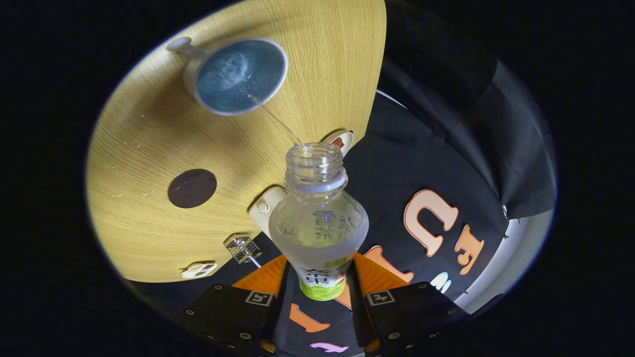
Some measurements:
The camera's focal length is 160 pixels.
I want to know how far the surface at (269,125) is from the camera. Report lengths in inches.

9.0in

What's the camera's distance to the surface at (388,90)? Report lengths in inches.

32.1in

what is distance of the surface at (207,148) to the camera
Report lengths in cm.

17.3cm

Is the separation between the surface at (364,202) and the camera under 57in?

Yes

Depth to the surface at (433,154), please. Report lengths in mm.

772mm

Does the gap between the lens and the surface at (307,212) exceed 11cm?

No

